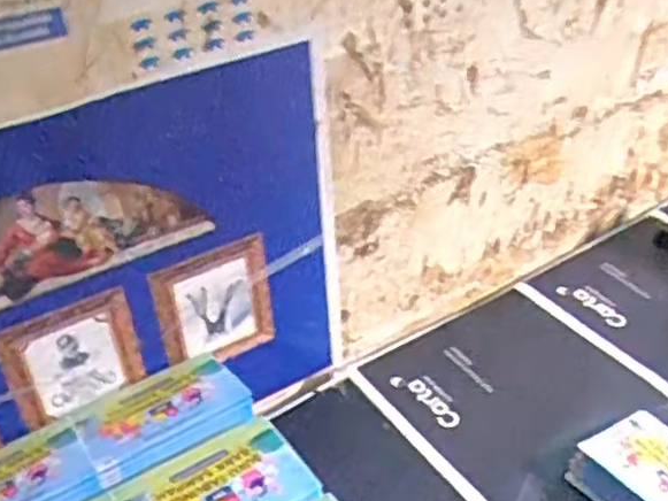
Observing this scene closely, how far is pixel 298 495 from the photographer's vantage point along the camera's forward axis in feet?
2.189

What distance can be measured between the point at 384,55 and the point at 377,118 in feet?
0.222

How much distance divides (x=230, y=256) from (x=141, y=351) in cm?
13.3

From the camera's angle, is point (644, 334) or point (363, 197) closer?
point (363, 197)

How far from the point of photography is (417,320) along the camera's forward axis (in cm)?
101.5

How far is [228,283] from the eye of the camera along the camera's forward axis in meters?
0.815

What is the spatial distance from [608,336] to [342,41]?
53.1cm

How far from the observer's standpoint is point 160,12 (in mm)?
643

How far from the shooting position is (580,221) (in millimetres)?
1152

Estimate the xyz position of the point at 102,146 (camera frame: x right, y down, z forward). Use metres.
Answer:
(-0.198, -0.089, 0.673)

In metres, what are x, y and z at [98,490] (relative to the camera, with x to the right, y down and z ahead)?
(-0.209, 0.213, 0.688)

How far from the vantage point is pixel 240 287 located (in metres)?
0.830

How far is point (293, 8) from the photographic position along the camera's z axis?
0.702 m

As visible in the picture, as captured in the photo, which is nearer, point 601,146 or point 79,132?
point 79,132

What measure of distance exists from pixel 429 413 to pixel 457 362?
0.091m

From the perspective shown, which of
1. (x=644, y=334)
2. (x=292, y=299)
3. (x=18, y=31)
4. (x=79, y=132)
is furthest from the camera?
(x=644, y=334)

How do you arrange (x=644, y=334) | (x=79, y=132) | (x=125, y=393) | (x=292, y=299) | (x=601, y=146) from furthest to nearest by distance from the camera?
(x=601, y=146) > (x=644, y=334) > (x=292, y=299) > (x=125, y=393) > (x=79, y=132)

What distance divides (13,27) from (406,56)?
38.3 cm

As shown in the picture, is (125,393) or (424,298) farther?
(424,298)

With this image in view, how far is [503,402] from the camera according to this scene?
91.1 centimetres

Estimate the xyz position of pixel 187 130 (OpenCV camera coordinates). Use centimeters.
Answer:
(-13.3, -11.0, 71.6)

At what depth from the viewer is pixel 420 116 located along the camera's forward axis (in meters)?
0.855

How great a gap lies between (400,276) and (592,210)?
14.55 inches
